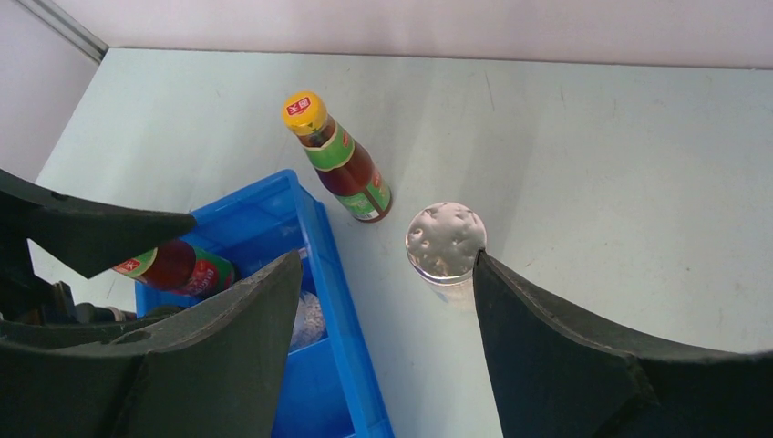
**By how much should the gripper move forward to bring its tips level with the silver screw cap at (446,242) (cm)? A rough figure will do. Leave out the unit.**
8

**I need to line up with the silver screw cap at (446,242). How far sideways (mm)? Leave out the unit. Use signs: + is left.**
-40

